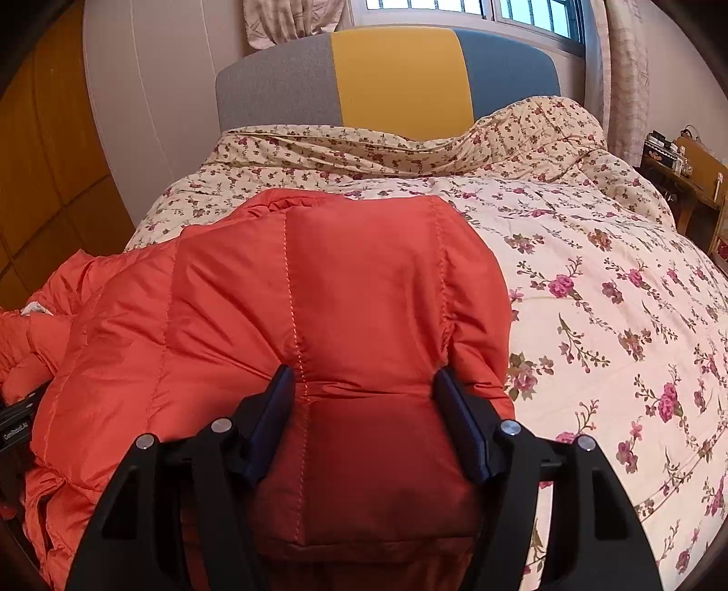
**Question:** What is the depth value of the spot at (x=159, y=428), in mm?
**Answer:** 92 millimetres.

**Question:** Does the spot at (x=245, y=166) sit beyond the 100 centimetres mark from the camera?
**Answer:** No.

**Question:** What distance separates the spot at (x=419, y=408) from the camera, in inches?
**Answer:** 4.0 inches.

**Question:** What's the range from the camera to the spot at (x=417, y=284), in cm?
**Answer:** 11.5 centimetres.

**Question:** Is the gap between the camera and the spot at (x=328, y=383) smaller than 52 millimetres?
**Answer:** No.

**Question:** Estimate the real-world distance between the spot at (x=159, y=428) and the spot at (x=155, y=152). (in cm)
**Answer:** 148.1 centimetres.

